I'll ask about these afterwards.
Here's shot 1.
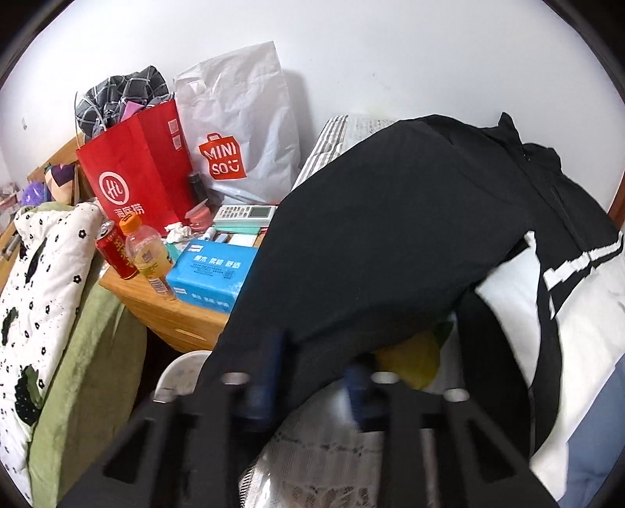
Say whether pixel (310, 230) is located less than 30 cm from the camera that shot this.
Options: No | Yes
Yes
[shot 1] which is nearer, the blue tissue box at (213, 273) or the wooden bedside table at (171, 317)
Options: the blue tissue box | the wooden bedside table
the blue tissue box
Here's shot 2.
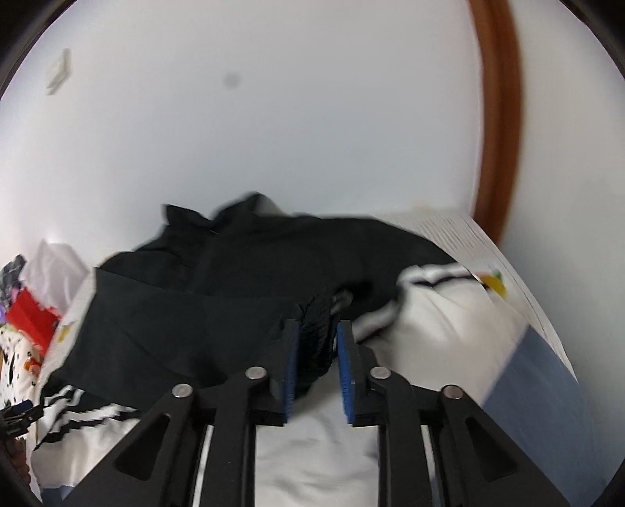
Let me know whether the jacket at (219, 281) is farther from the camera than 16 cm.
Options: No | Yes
Yes
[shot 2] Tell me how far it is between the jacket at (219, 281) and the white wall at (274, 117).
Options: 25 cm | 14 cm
25 cm
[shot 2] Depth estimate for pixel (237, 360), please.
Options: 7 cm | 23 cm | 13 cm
23 cm
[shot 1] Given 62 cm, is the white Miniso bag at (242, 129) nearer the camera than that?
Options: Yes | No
Yes
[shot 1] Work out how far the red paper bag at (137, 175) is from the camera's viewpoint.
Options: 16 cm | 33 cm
33 cm
